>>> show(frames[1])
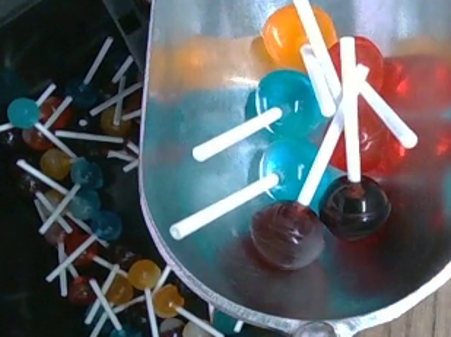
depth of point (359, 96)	11.0 cm
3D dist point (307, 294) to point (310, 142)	3.2 cm
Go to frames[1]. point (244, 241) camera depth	10.9 cm
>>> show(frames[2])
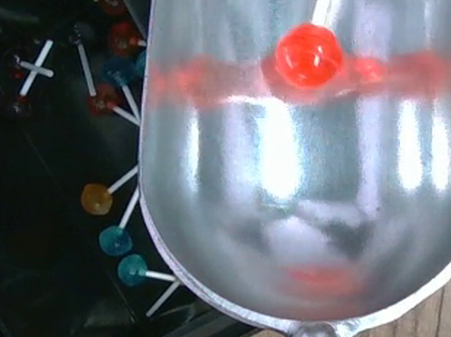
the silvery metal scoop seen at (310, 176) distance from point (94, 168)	19.9 cm
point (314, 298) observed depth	9.0 cm
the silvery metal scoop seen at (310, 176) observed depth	10.4 cm
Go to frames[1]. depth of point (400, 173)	10.6 cm
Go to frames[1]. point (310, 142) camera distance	11.3 cm
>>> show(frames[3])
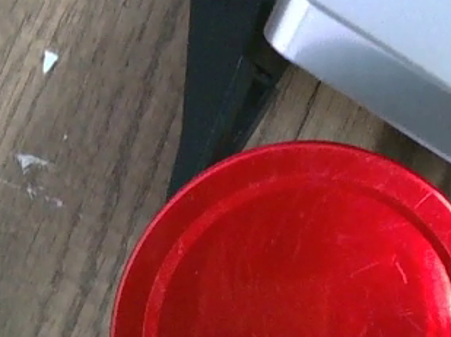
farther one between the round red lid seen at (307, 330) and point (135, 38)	point (135, 38)
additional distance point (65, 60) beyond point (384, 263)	12.8 cm
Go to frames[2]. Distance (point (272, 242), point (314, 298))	1.4 cm
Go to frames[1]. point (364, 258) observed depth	10.1 cm
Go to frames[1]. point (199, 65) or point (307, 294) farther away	point (199, 65)
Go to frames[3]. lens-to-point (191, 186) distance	9.7 cm
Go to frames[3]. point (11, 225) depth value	21.5 cm
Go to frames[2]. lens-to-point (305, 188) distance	10.4 cm
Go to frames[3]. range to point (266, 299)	9.5 cm
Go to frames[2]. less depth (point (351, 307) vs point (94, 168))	point (351, 307)
